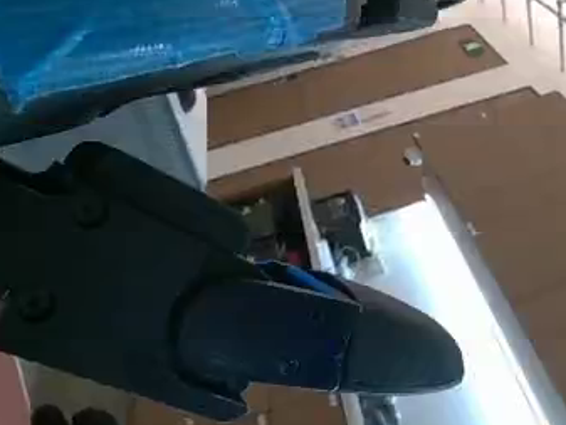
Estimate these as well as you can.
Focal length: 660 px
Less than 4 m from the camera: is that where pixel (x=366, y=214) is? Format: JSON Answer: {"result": true}
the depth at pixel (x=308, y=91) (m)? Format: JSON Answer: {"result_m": 3.85}
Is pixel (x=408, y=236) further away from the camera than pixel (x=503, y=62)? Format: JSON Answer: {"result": false}
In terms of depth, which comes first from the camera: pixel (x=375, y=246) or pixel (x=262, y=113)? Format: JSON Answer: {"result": "pixel (x=375, y=246)"}
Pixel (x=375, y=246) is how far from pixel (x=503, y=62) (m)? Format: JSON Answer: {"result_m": 1.56}
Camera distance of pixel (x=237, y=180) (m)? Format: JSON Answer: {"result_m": 3.31}
